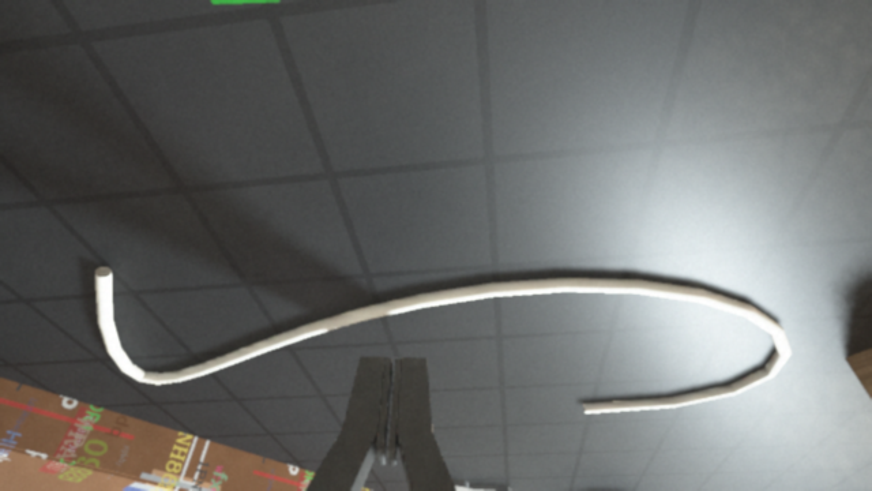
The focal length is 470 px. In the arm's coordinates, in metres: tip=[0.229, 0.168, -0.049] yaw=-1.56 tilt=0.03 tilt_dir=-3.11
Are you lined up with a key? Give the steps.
Key: at (477, 487)
Going straight down, the gripper lands at: (397, 332)
Gap right in the picture: about 0.036 m
Gap up in the picture: about -0.140 m
Picture right, in the arm's axes = (cos(yaw), sin(yaw)) = (cos(-1.56), sin(-1.56)) = (0.011, -1.000)
Picture up, in the arm's axes = (-sin(yaw), cos(yaw)) = (1.000, 0.011)
Move = gap right * picture right + gap up * picture up = 0.036 * (0.011, -1.000) + (-0.140) * (1.000, 0.011) = (-0.140, -0.038) m
Goal = tip + move = (0.229, 0.168) + (-0.140, -0.038) = (0.089, 0.130) m
Length of the move = sqrt((-0.140)^2 + (-0.038)^2) = 0.145 m
Lined up (within 0.02 m)? 0.145 >= 0.02, so no
